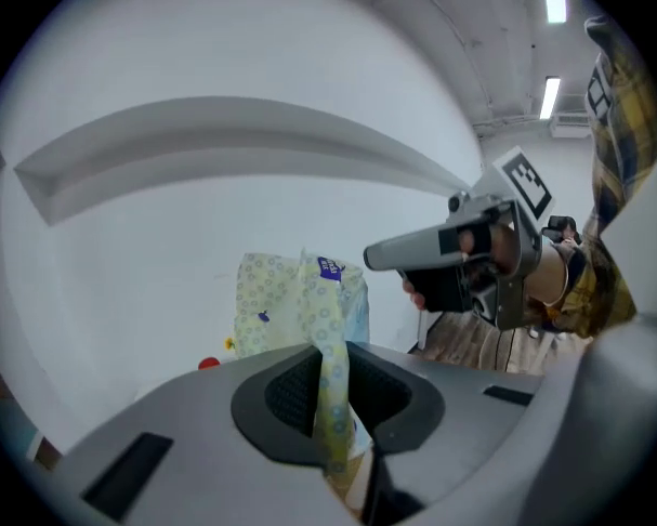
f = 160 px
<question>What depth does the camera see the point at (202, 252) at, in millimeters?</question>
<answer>I'd estimate 401 mm.</answer>
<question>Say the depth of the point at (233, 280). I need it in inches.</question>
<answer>Maybe 18.0 in.</answer>
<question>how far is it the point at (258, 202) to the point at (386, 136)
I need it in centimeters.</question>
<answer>Approximately 56.0 cm.</answer>
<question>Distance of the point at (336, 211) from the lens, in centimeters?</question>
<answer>I'd estimate 64.0 cm.</answer>
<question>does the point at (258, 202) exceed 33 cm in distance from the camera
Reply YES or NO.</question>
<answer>YES</answer>
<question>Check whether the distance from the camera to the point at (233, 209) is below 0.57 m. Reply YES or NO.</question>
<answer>YES</answer>
